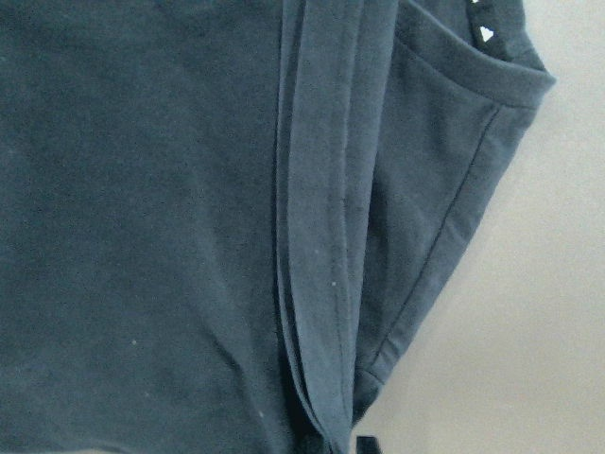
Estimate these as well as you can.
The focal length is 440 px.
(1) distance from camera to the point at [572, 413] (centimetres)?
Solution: around 19.7 cm
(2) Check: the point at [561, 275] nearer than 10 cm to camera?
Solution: no
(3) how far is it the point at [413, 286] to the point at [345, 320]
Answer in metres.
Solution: around 0.036 m
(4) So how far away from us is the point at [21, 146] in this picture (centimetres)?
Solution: around 15.9 cm
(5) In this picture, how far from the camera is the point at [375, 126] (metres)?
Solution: around 0.175 m
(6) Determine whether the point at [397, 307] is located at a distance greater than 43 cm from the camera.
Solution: no
